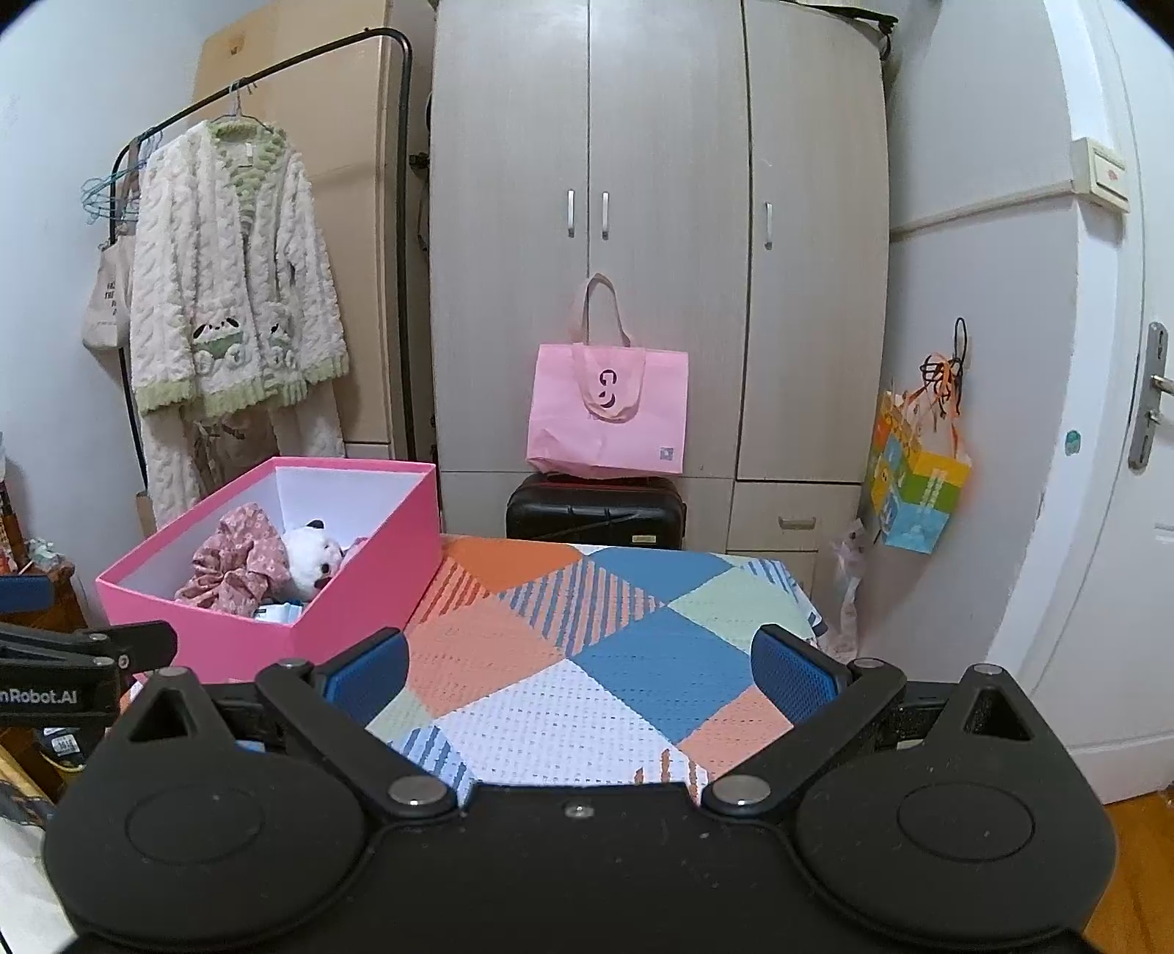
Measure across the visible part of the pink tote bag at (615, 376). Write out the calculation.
Physical span ~ 30.9 cm
Endpoints: (536, 370), (686, 383)
Span in the image = sqrt((686 - 536)**2 + (383 - 370)**2) = 151 px
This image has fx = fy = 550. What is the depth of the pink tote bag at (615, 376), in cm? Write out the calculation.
Depth = focal length * physical span / span in the image = 550 * 30.9 / 151 = 112.5 cm
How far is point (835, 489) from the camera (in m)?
1.248
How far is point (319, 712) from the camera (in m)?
0.073
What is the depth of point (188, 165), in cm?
69.8
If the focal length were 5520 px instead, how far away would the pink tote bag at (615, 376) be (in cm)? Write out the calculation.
Depth = focal length * physical span / span in the image = 5520 * 30.9 / 151 = 1129.6 cm
